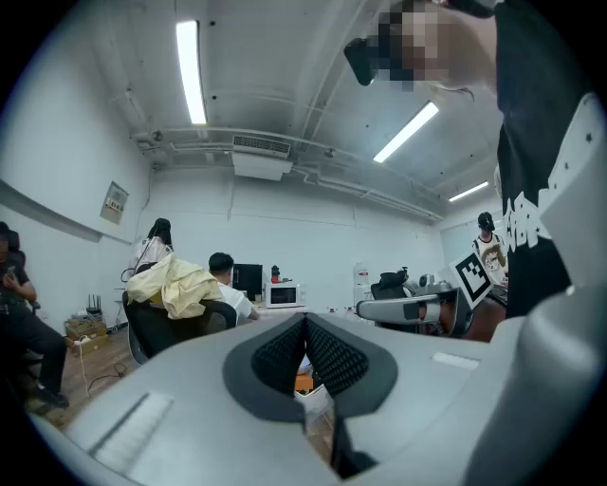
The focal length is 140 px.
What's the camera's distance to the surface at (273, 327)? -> around 0.08 meters
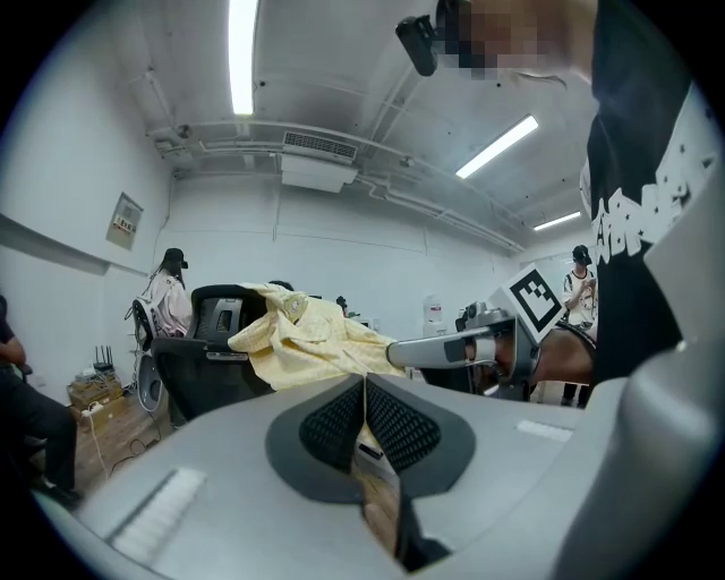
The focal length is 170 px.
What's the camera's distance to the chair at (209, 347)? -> around 0.26 meters
